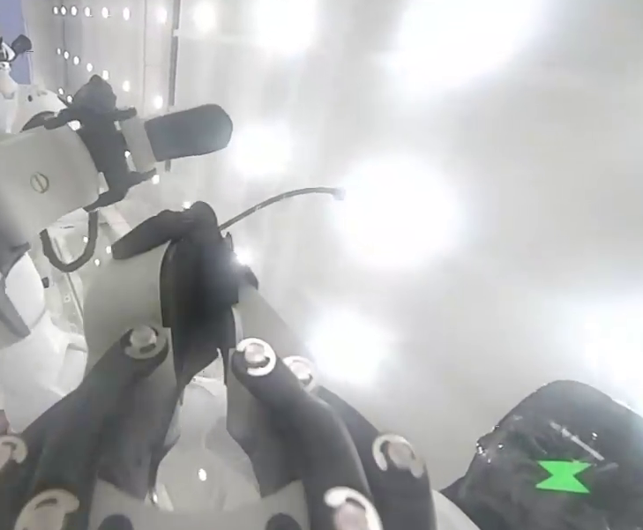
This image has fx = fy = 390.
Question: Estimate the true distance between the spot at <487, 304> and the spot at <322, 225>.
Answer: 215 centimetres

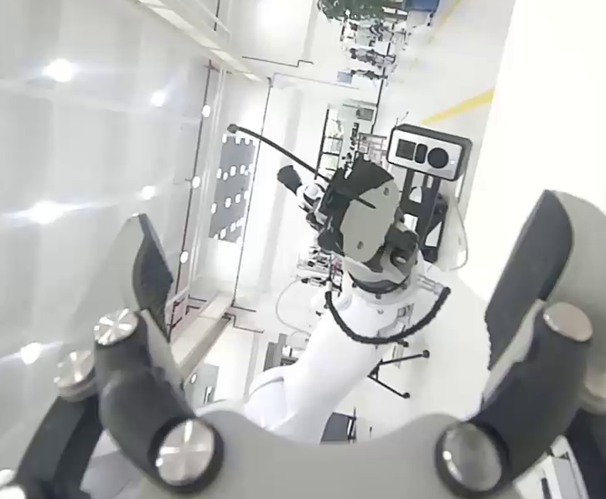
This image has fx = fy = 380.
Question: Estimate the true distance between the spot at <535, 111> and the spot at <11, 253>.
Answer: 625 centimetres

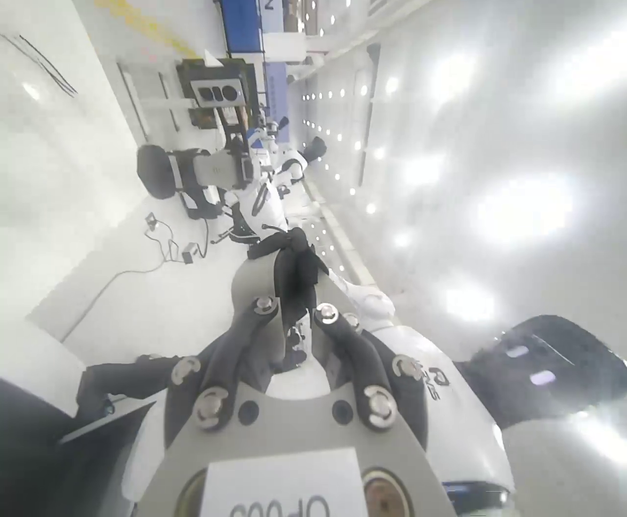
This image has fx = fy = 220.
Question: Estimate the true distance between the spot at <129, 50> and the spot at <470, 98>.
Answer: 534 centimetres

